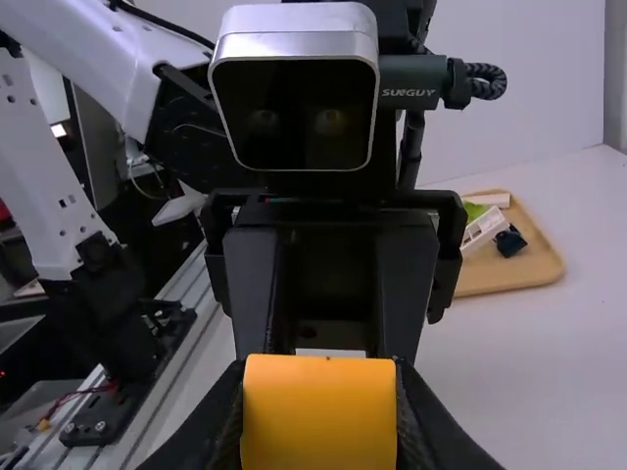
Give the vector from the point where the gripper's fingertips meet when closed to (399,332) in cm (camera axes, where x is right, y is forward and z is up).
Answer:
(2.5, 2.2, 0.6)

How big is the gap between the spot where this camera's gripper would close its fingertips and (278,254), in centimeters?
4.7

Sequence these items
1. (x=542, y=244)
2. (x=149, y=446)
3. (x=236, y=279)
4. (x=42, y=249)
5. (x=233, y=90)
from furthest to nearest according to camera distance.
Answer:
(x=542, y=244)
(x=149, y=446)
(x=42, y=249)
(x=236, y=279)
(x=233, y=90)

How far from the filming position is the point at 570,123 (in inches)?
27.32

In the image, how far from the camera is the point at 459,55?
667 millimetres

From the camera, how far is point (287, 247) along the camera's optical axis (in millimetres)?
133

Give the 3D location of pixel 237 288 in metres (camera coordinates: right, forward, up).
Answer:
(-0.025, 0.124, -0.016)

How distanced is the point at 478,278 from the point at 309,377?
1.451ft

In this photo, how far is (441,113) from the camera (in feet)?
2.35

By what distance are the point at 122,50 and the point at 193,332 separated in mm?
387

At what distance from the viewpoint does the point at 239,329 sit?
11.8cm

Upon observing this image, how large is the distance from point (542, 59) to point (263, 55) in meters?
0.74

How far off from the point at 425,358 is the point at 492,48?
0.56 meters

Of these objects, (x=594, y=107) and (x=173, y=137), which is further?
(x=594, y=107)

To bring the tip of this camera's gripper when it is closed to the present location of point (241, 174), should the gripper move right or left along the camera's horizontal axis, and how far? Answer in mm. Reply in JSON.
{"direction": "left", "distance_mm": 42}

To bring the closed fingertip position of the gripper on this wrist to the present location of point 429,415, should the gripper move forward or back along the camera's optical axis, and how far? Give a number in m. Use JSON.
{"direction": "back", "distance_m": 0.031}

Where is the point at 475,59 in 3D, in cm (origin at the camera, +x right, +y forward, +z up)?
(28.1, 66.6, 31.5)

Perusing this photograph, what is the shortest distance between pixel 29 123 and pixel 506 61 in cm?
70.1

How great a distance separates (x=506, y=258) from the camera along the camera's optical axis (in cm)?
49.2

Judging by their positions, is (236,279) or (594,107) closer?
(236,279)

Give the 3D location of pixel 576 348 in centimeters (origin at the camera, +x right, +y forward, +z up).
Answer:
(24.2, 35.1, -10.0)

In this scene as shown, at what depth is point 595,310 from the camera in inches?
15.02

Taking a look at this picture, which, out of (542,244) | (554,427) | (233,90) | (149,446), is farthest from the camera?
(542,244)

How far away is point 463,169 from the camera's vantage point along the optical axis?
762mm

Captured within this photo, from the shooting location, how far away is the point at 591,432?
0.937ft

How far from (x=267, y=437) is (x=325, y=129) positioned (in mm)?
80

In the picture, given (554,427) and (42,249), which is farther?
(42,249)
